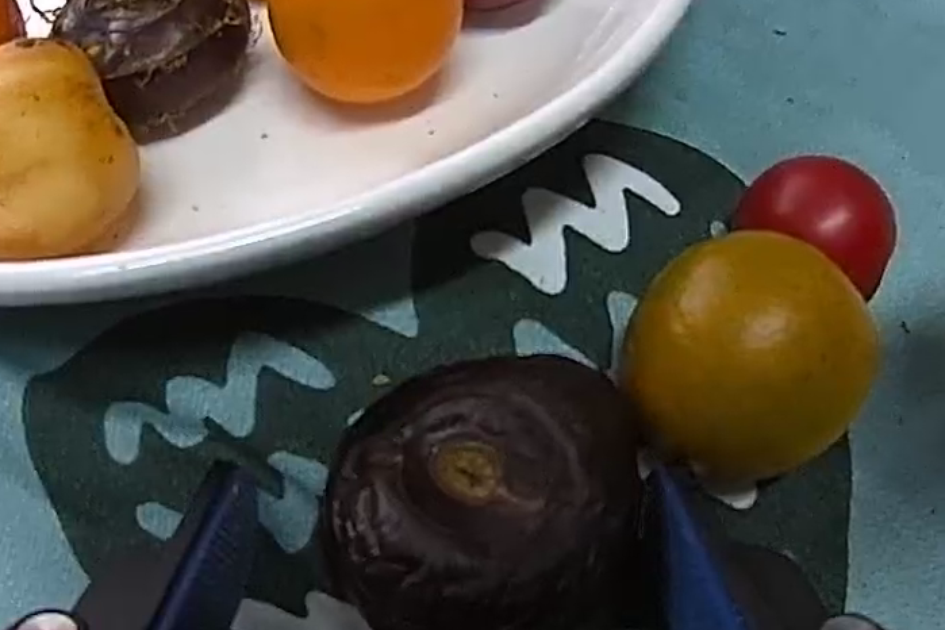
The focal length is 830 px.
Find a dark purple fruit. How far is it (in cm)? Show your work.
Pixel: (488, 487)
Edges: (326, 524), (638, 507)
Apparent span = √((638 − 326)² + (524 − 507)²) = 312 px
Physical span ≈ 4.2 cm
Distance = focal length × physical span / apparent span = 830 × 4.2 / 312 = 11.2 cm
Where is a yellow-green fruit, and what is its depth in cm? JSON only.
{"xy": [752, 340], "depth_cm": 10.9}
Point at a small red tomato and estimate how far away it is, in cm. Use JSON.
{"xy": [819, 200], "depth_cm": 13.4}
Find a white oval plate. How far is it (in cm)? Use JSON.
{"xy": [279, 176], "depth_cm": 15.3}
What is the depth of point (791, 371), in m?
0.108
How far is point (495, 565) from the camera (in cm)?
10.1
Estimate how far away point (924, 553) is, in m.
0.121
